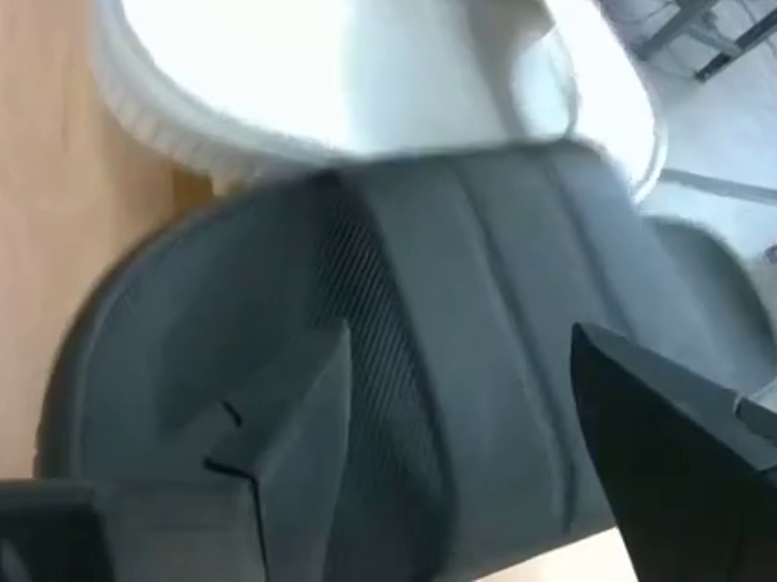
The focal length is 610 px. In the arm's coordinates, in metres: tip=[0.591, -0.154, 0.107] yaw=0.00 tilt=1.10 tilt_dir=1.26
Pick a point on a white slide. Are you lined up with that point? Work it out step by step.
White slide: pixel (296, 58)
Spot straight below the gripper: (269, 490)
Gap right in the image ≈ -0.036 m, ignoring height (the point only appears right of the landing spot because of the viewpoint)
Gap up in the image ≈ 0.093 m
Image right, in the arm's axes = (cos(yaw), sin(yaw)) = (cos(0.00), sin(0.00)) = (1.000, 0.000)
Image up, in the arm's axes = (-sin(yaw), cos(yaw)) = (0.000, 1.000)
Move = gap right × image right + gap up × image up = -0.036 × (1.000, 0.000) + 0.093 × (0.000, 1.000) = (-0.036, 0.093) m
Target = tip + move = (0.591, -0.154) + (-0.036, 0.093) = (0.555, -0.061) m
Length of the move = √((-0.036)² + 0.093²) = 0.100 m
Lined up (within 0.02 m)? 0.100 ≥ 0.02, so no
